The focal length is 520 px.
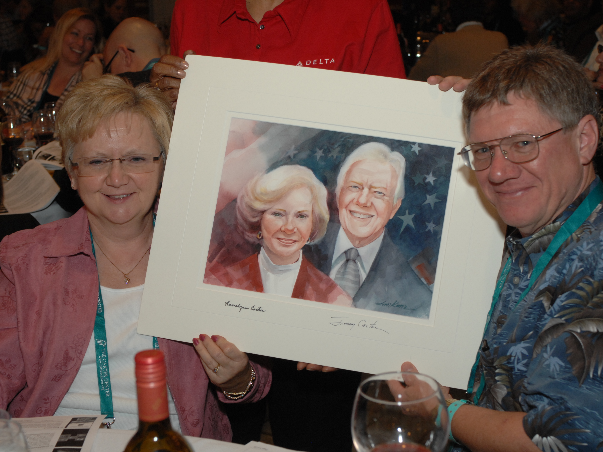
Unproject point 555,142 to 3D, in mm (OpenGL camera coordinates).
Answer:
(668, 218, -1361)

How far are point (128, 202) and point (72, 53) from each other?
168 inches

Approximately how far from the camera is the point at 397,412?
925 mm

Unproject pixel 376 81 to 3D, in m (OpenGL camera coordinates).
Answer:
(0.23, 0.45, -1.63)

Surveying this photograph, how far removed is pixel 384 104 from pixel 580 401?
977 mm

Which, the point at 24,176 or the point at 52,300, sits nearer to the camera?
the point at 52,300

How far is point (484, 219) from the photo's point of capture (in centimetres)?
159

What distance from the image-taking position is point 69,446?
1.31 meters

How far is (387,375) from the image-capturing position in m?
1.01

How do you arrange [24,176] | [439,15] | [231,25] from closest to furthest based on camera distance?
[231,25]
[24,176]
[439,15]

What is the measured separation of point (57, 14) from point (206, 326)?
22.1ft

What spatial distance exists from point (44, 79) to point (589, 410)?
229 inches

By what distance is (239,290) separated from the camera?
66.2 inches

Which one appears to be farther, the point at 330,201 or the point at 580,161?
the point at 330,201

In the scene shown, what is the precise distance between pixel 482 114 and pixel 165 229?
3.40 ft

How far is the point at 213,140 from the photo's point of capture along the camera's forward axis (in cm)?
173

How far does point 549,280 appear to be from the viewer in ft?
4.32

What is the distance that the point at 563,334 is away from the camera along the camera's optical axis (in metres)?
1.18

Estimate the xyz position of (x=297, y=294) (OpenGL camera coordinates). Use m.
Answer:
(-0.01, -0.22, -1.65)

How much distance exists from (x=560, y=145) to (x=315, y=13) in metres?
1.38

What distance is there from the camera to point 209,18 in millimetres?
2408

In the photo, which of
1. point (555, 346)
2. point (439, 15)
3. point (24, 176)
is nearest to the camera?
point (555, 346)

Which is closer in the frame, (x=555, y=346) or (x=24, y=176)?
(x=555, y=346)
